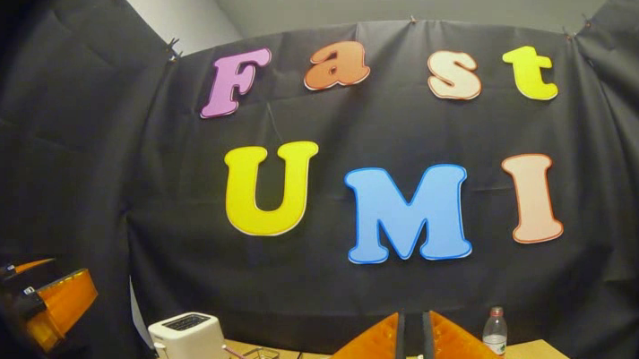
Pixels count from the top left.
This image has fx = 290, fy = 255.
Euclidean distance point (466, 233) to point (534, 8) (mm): 2423
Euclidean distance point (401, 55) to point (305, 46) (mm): 389
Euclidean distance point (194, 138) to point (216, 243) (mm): 436
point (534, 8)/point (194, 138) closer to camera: point (194, 138)
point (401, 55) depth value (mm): 932
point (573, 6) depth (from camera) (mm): 1295
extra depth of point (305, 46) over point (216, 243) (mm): 139
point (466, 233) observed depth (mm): 706
